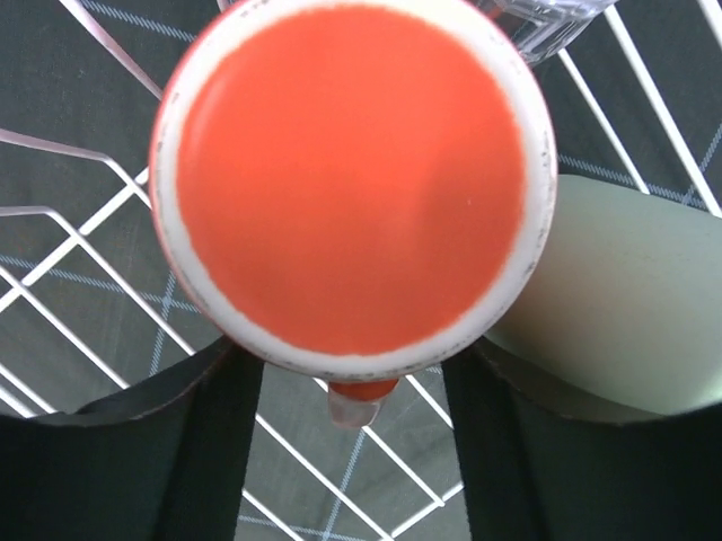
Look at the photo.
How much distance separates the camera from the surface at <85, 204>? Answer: about 18.4 cm
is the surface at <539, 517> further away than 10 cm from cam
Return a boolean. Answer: false
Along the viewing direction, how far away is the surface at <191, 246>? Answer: about 9.0 cm
